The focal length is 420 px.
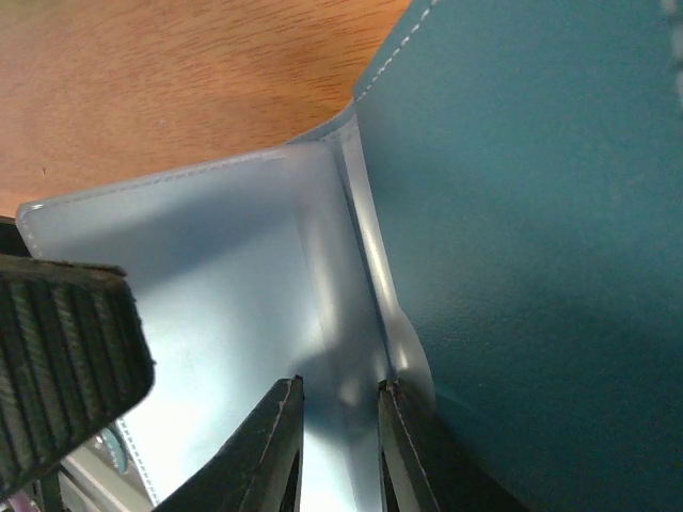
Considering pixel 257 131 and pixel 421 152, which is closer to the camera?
pixel 421 152

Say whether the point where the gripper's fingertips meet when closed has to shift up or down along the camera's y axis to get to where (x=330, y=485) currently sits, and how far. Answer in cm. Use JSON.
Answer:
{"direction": "down", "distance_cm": 2.0}

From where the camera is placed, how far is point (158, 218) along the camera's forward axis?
0.316ft

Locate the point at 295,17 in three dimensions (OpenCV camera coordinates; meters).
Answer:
(-0.010, -0.055, 0.097)

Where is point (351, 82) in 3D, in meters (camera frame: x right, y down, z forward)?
(0.003, -0.037, 0.091)

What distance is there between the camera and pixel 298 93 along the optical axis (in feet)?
0.329

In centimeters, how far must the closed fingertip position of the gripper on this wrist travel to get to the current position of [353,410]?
0.5

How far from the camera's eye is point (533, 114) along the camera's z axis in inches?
2.47

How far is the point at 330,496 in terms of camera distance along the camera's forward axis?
0.098 m

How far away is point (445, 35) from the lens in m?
0.069

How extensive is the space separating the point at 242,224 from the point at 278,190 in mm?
11

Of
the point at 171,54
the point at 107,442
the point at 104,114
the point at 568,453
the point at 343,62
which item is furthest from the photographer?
the point at 107,442

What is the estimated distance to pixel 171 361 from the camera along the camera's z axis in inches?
4.15

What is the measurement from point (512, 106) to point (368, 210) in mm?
35

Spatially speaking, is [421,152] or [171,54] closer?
[421,152]

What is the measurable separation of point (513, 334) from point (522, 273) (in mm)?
11

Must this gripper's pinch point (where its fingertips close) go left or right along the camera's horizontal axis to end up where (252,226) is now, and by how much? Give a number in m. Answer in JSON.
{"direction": "left", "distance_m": 0.019}

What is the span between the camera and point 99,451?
239 millimetres

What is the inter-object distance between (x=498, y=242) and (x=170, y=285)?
0.074 m

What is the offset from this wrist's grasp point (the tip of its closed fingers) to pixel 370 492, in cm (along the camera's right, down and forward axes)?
(0.7, 2.2, 0.1)

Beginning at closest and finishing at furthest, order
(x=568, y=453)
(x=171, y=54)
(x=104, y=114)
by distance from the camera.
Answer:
(x=568, y=453), (x=171, y=54), (x=104, y=114)

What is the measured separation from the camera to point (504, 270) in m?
0.070

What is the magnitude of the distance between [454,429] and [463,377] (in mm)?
14

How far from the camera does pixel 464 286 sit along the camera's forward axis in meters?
0.076

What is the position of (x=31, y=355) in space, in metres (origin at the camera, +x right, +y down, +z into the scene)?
(-0.031, 0.011, 0.042)

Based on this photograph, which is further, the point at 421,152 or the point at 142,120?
the point at 142,120

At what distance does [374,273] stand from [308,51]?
0.053 metres
